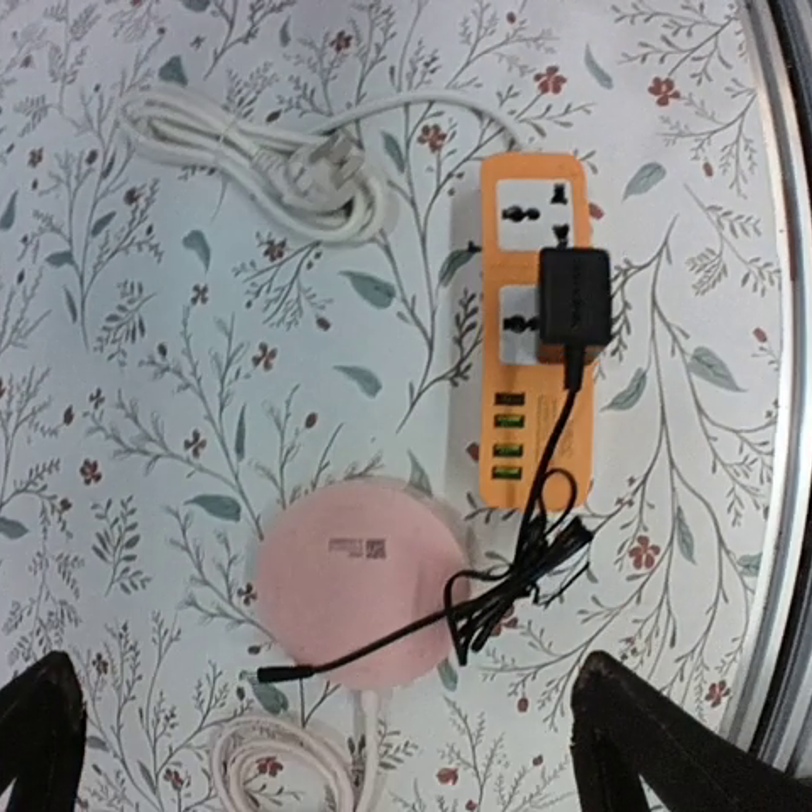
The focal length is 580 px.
In a right-to-left scan of the image, is the flowered cloth located at (61, 389) met before or after the midpoint? -> after
If the robot turned its wrist camera as little as possible so that the flowered cloth located at (61, 389) just slipped out of view, would it turn right or left? -> right
